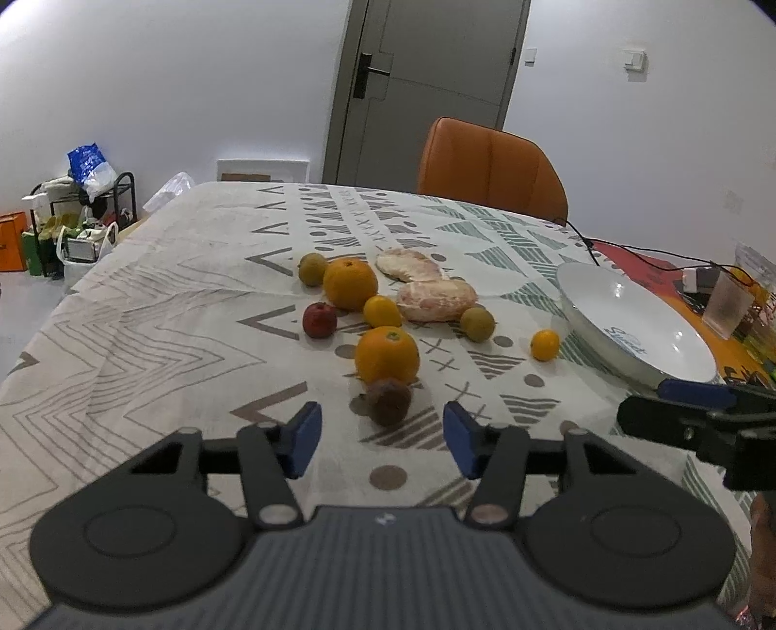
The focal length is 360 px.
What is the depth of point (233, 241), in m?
0.33
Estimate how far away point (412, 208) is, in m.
0.51
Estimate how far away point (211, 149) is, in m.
1.42
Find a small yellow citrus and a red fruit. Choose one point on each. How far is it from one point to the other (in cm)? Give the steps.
Small yellow citrus: pixel (382, 312), depth ~ 25.0 cm
Red fruit: pixel (319, 319), depth ~ 23.3 cm
Gap across the image ~ 4.1 cm
Depth gap = 25.0 - 23.3 = 1.7 cm
Total distance = sqrt(gap across the image**2 + depth gap**2) = sqrt(4.1**2 + 1.7**2) = 4.4 cm
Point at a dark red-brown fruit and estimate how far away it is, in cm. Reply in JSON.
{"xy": [388, 400], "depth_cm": 18.1}
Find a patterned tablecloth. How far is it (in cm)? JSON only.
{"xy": [160, 310], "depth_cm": 22.5}
